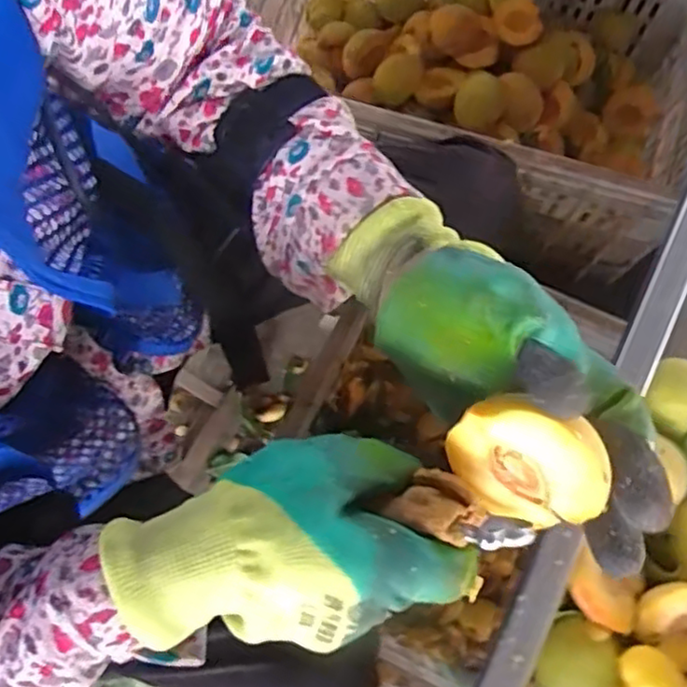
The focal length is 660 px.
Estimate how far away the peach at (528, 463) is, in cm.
28.6
